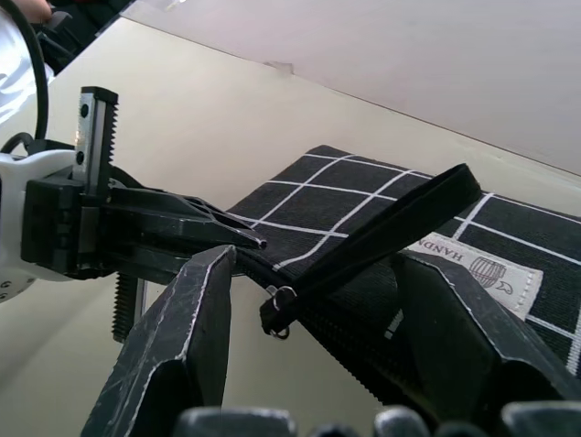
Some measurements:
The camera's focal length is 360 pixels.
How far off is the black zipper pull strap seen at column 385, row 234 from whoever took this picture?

around 9.1 cm

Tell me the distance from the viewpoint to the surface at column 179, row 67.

around 38.1 cm

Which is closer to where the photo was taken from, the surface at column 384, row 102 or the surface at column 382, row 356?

the surface at column 382, row 356

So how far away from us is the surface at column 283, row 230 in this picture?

around 17.3 cm

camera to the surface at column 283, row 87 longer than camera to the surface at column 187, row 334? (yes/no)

yes

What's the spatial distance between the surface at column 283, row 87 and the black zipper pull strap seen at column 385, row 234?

around 23.4 cm

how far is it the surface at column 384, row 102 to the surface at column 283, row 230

around 12.8 cm

